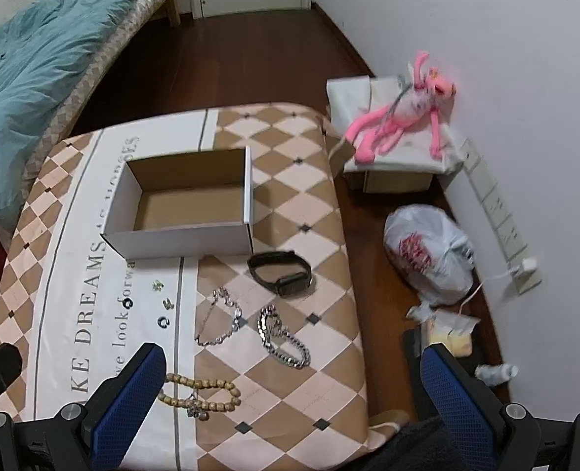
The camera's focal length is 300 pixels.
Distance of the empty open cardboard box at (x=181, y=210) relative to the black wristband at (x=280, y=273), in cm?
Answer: Approx. 17.4 cm.
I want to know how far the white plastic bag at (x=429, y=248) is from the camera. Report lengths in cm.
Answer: Approx. 68.8 cm.
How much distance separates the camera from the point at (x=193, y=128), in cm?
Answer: Approx. 51.7 cm.
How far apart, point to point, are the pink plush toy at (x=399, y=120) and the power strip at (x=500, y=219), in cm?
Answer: Approx. 42.7 cm.
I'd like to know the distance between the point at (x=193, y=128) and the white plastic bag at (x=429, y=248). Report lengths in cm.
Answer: Approx. 58.8 cm.
